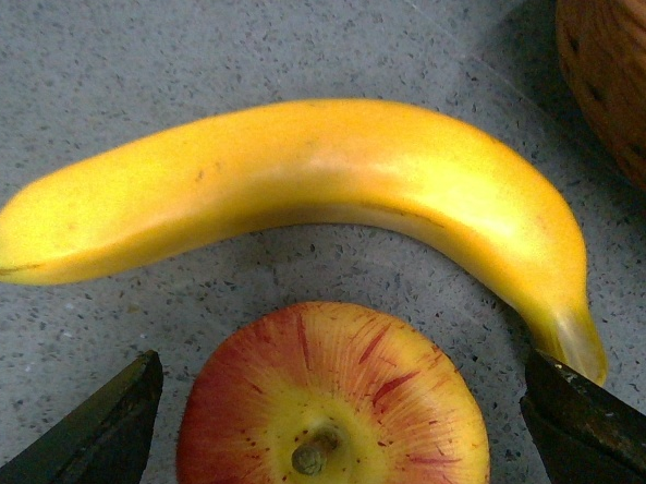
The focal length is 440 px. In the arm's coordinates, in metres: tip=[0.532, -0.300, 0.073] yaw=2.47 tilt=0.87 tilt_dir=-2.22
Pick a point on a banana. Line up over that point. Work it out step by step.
Banana: at (308, 183)
Going straight down, the gripper lands at: (334, 358)
Error right in the picture ≈ -0.006 m
Error up in the picture ≈ 0.050 m
Picture right, in the arm's axes = (cos(yaw), sin(yaw)) = (cos(2.47), sin(2.47)) = (-0.783, 0.622)
Picture up, in the arm's axes = (-sin(yaw), cos(yaw)) = (-0.622, -0.783)
Move = error right · picture right + error up · picture up = -0.006 · (-0.783, 0.622) + 0.050 · (-0.622, -0.783) = (-0.026, -0.043) m
New position = tip + move = (0.532, -0.300) + (-0.026, -0.043) = (0.506, -0.343) m
Length of the move = √((-0.026)² + (-0.043)²) = 0.050 m
Lined up before the move (within 0.02 m)? 0.050 ≥ 0.02, so no
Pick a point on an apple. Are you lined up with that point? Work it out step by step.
Apple: at (333, 424)
Going straight down, the gripper lands at: (334, 358)
Error right in the picture ≈ -0.002 m
Error up in the picture ≈ -0.015 m
Picture right, in the arm's axes = (cos(yaw), sin(yaw)) = (cos(2.47), sin(2.47)) = (-0.783, 0.622)
Picture up, in the arm's axes = (-sin(yaw), cos(yaw)) = (-0.622, -0.783)
Move = error right · picture right + error up · picture up = -0.002 · (-0.783, 0.622) + (-0.015) · (-0.622, -0.783) = (0.011, 0.011) m
New position = tip + move = (0.532, -0.300) + (0.011, 0.011) = (0.543, -0.289) m
Length of the move = √(0.011² + 0.011²) = 0.016 m
Lined up (within 0.02 m)? 0.016 < 0.02, so yes
